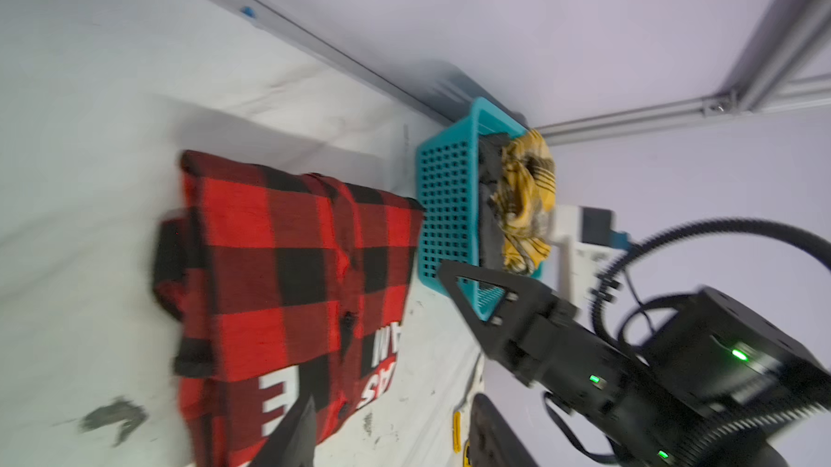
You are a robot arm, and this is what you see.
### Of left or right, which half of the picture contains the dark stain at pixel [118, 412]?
Left.

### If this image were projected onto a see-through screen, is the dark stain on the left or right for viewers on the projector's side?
Left.

